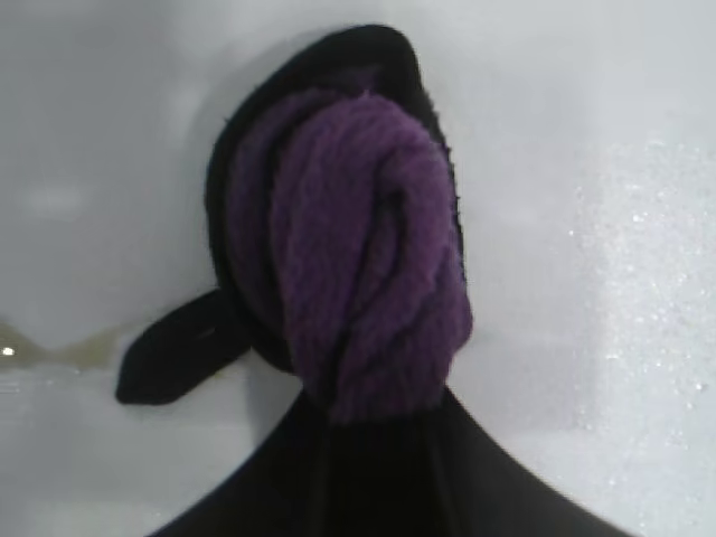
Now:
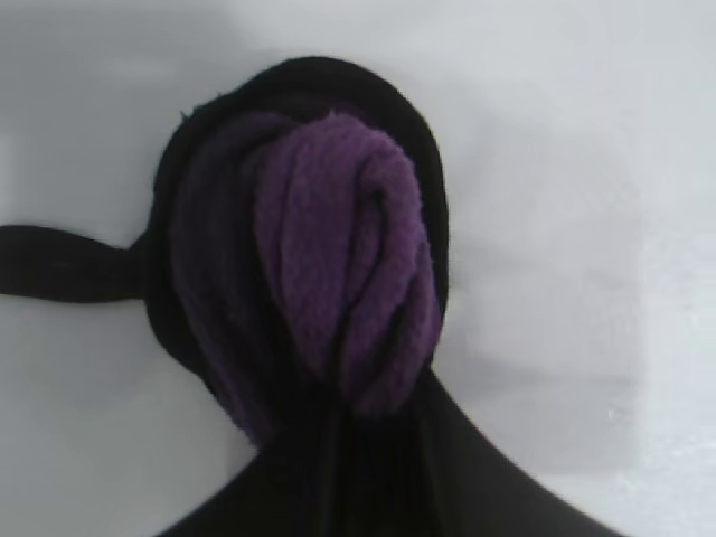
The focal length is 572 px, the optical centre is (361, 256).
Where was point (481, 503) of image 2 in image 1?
on the gripper
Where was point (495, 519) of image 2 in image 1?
on the gripper
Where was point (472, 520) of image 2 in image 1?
on the gripper
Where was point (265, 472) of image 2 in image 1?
on the gripper
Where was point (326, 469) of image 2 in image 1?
on the gripper
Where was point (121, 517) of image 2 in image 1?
out of view
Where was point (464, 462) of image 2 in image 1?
on the gripper
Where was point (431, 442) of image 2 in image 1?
on the gripper
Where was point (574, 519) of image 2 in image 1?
on the gripper
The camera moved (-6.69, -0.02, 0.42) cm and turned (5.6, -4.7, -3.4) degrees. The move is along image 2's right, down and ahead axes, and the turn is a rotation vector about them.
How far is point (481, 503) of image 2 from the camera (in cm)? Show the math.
Same point in image 1: it moves with the camera, so can't triangulate
Estimated depth ≈ 6.9 cm
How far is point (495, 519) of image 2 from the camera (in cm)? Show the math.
Same point in image 1: it moves with the camera, so can't triangulate
Estimated depth ≈ 6.6 cm
